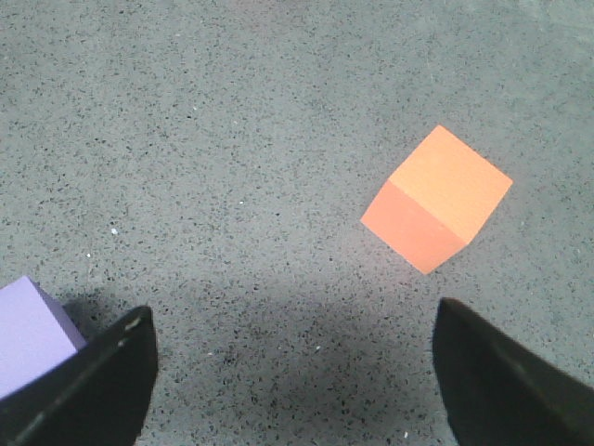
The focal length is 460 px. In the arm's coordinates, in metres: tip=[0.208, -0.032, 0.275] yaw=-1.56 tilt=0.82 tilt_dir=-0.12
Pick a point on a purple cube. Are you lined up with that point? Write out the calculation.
Purple cube: at (40, 338)
Going straight down, the gripper lands at: (265, 395)
Gap right in the image ≈ -0.105 m
Gap up in the image ≈ 0.019 m
Image right, in the arm's axes = (cos(yaw), sin(yaw)) = (cos(-1.56), sin(-1.56)) = (0.011, -1.000)
Image up, in the arm's axes = (-sin(yaw), cos(yaw)) = (1.000, 0.011)
Move = gap right · image right + gap up · image up = -0.105 · (0.011, -1.000) + 0.019 · (1.000, 0.011) = (0.018, 0.105) m
Target = tip + move = (0.208, -0.032) + (0.018, 0.105) = (0.226, 0.073) m
Length of the move = √(0.018² + 0.105²) = 0.107 m
Lined up (within 0.02 m)? 0.107 ≥ 0.02, so no
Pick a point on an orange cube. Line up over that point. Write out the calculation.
Orange cube: at (430, 209)
Going straight down, the gripper lands at: (265, 395)
Gap right in the image ≈ 0.093 m
Gap up in the image ≈ 0.098 m
Image right, in the arm's axes = (cos(yaw), sin(yaw)) = (cos(-1.56), sin(-1.56)) = (0.011, -1.000)
Image up, in the arm's axes = (-sin(yaw), cos(yaw)) = (1.000, 0.011)
Move = gap right · image right + gap up · image up = 0.093 · (0.011, -1.000) + 0.098 · (1.000, 0.011) = (0.099, -0.092) m
Target = tip + move = (0.208, -0.032) + (0.099, -0.092) = (0.307, -0.124) m
Length of the move = √(0.099² + (-0.092)²) = 0.135 m
Lined up before moving (within 0.02 m)? 0.135 ≥ 0.02, so no
